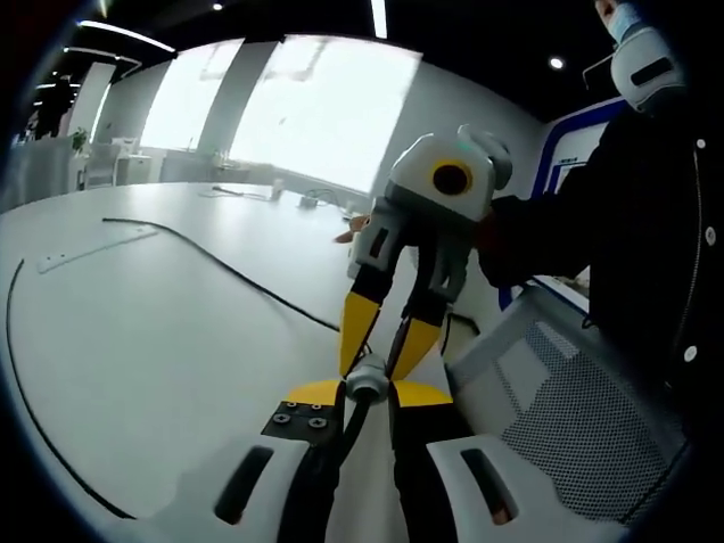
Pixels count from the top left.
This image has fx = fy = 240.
Question: How far does pixel (214, 192) lie from the point of view of this shot? No need to be exact. Tell me briefly.
Answer: Estimated at 904 mm.

Question: Which lies at the greater depth: pixel (317, 84) or pixel (208, 297)? Tell me briefly.
Answer: That's pixel (317, 84).

Question: In the actual world, pixel (354, 114) is how far from pixel (188, 161)? No need to be exact. Tell me briefly.
Answer: 1734 mm or so.

